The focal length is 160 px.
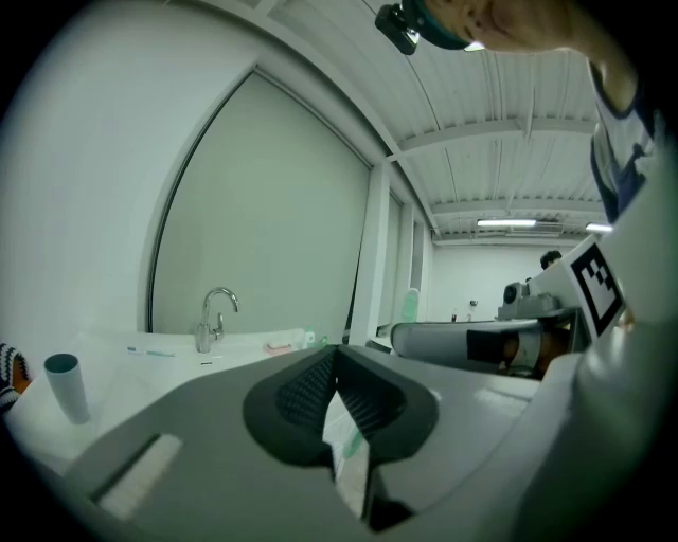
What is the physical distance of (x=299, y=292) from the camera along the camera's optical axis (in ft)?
3.646

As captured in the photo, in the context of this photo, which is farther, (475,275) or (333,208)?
(475,275)

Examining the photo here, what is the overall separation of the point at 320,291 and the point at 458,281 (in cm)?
402.0

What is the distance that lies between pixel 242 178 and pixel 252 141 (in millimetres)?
280

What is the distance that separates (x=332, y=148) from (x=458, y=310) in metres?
4.418

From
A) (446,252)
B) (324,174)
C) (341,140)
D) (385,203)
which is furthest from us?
(446,252)

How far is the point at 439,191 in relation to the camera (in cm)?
243.1

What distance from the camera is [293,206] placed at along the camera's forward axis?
3.401 ft

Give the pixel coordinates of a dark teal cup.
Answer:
(65, 386)

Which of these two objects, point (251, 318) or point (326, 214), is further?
point (326, 214)

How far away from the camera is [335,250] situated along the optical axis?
1.386m

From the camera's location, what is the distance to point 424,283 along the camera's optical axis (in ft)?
10.402

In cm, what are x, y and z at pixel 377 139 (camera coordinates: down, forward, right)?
(-154.5, 155.7, 44.9)

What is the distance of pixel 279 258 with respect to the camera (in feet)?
3.202

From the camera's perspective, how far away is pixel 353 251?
1598 mm

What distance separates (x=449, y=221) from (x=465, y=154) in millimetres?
2080

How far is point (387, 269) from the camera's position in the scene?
2.188 metres

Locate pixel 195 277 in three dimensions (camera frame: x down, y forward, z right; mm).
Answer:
(41, 608, -686)
